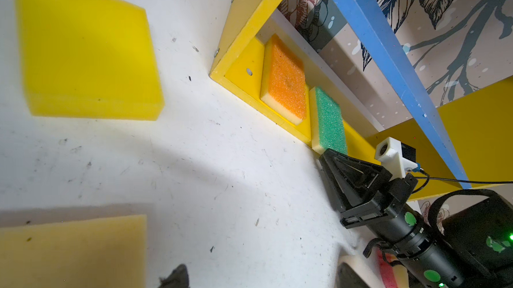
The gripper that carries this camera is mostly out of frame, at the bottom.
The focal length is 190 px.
[request] Which of the salmon sponge at (283, 83) and the pale yellow sponge at (90, 75) is closer to the fingertips?
[reply] the pale yellow sponge
[request] Please estimate the fingertips' distance from the green sponge at (325, 115). Don't use digits.
[reply] twenty-eight centimetres
